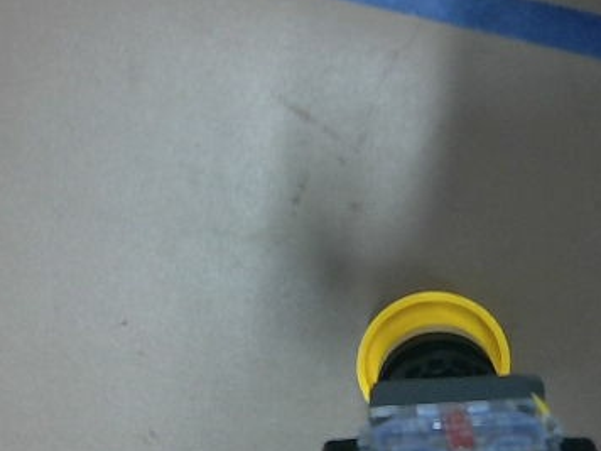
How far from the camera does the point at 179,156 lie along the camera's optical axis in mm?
207

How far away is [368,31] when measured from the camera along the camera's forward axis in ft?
0.63

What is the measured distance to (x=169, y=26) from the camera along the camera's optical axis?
19.9cm

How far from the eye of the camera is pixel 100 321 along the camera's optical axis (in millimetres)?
222

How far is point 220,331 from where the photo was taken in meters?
0.22

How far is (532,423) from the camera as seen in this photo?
137 millimetres

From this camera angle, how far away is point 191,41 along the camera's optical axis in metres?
0.20

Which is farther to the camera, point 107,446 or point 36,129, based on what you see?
point 107,446

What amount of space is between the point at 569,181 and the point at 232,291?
3.64 inches

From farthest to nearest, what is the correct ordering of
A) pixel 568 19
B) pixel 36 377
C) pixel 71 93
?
pixel 36 377, pixel 71 93, pixel 568 19

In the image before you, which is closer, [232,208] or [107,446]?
[232,208]

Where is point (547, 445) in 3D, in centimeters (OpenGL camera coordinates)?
(4.1, -3.7, -13.0)

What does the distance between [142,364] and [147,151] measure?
59 millimetres

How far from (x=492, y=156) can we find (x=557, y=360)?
5.8 cm

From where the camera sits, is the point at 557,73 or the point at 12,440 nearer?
the point at 557,73

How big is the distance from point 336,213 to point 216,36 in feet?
0.17

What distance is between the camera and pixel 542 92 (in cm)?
18.7

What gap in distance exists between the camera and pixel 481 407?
144 millimetres

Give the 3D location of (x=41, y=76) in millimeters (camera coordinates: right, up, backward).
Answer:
(-64, 37, -207)

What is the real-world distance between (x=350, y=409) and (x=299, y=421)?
0.01 m

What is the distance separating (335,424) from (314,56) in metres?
0.10

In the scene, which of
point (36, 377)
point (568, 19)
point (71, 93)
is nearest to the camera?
point (568, 19)

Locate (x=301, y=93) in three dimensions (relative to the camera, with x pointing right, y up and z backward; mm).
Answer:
(0, 33, -198)
